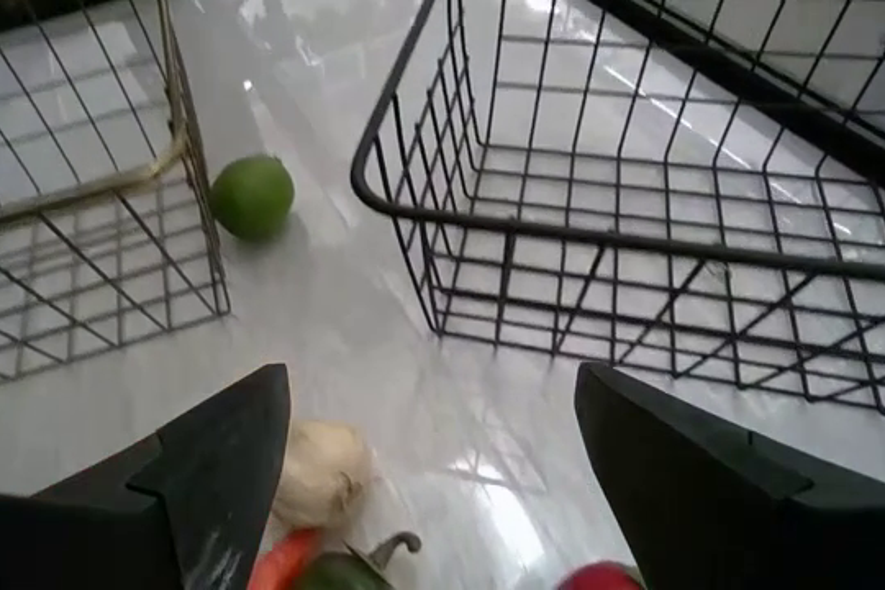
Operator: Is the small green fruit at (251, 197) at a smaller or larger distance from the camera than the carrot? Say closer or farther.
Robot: farther
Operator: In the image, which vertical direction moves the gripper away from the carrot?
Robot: up
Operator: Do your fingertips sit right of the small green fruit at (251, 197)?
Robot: yes
